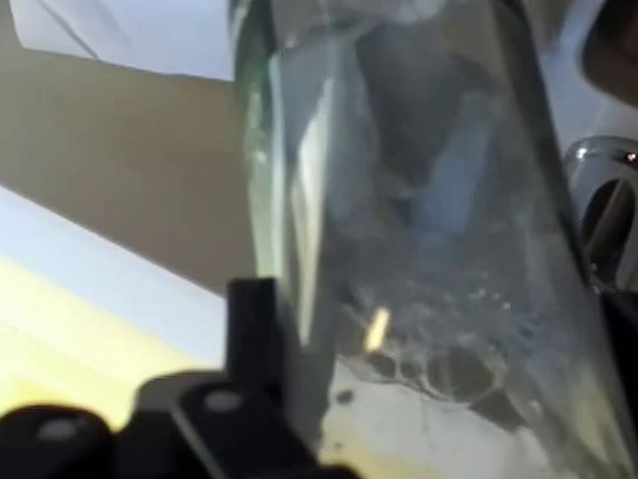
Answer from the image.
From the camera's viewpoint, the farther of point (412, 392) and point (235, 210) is point (235, 210).
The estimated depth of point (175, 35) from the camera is 413 mm.
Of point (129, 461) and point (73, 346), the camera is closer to point (129, 461).
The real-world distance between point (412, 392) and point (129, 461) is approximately 47 mm.
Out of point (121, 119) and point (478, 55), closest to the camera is point (478, 55).
